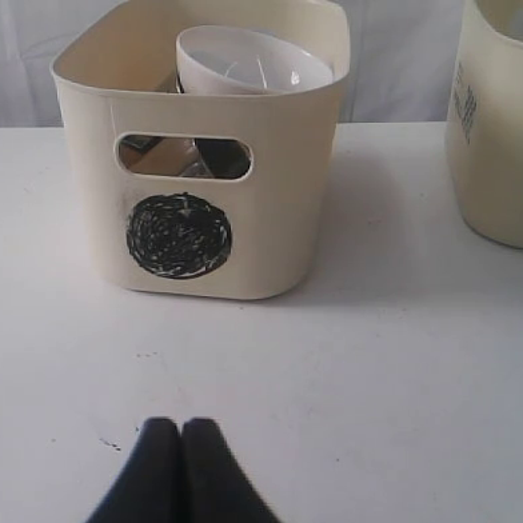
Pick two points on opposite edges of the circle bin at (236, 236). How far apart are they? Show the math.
True span ≈ 15.4 cm
Opposite edges: (70, 149), (330, 149)
Span in the image = 330 − 70 = 260 px
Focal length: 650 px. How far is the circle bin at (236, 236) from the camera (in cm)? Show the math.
Depth = focal length × true span ÷ span in the image = 650 × 15.4 ÷ 260 = 38.5 cm
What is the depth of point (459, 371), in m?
0.380
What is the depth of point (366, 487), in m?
0.311
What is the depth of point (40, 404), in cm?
36.2
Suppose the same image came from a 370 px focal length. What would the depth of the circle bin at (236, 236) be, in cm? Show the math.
Depth = focal length × true span ÷ span in the image = 370 × 15.4 ÷ 260 = 21.9 cm
